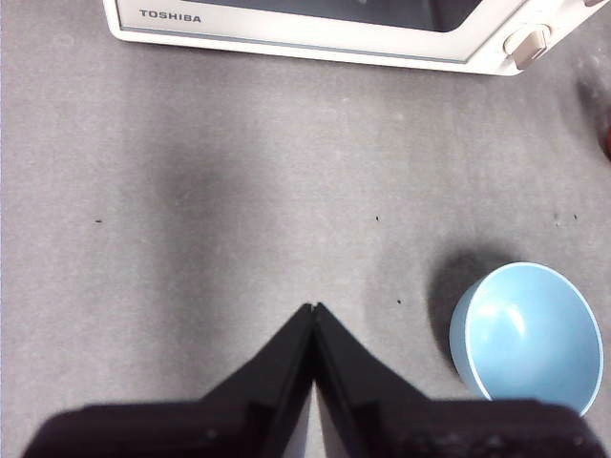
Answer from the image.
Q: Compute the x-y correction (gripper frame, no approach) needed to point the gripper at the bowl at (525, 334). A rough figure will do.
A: Right: 19cm, then down: 15cm.
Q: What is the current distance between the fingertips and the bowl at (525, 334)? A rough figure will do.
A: 32cm.
